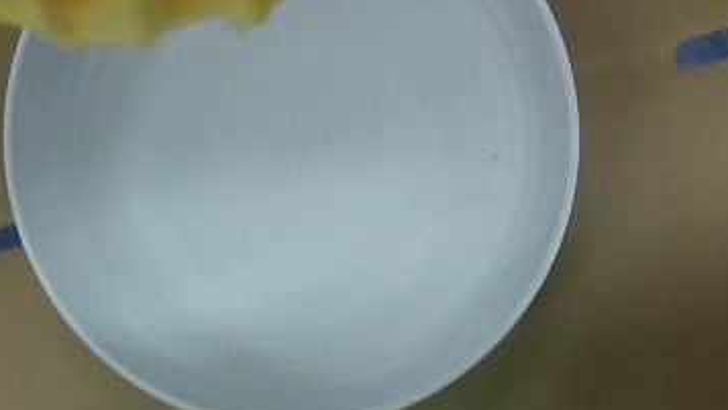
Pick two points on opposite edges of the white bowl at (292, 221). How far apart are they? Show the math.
Physical size ≈ 19.6 cm
Edge pixels: (61, 311), (556, 23)
Size in the image = √((556 - 61)² + (311 - 23)²) = 573 px
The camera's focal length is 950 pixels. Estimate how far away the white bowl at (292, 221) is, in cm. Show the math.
Depth = focal length · physical size / size in the image = 950 · 19.6 / 573 = 32.5 cm
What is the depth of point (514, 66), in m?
0.322
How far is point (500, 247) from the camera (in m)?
0.328
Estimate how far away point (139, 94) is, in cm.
35.2
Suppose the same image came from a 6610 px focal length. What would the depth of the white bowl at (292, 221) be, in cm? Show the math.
Depth = focal length · physical size / size in the image = 6610 · 19.6 / 573 = 226.1 cm
